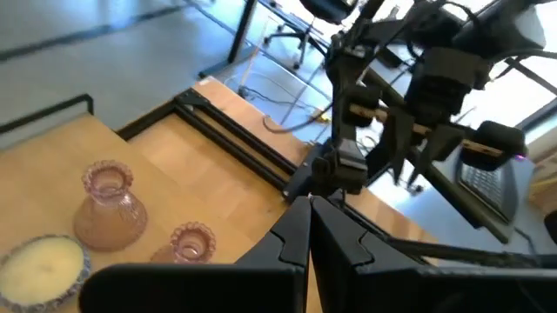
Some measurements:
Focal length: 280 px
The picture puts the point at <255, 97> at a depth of 2.06 metres.
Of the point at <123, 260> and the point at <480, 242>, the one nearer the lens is the point at <123, 260>.
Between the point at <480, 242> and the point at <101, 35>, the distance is 3.10 metres.
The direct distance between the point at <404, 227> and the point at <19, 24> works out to 2.25 metres.
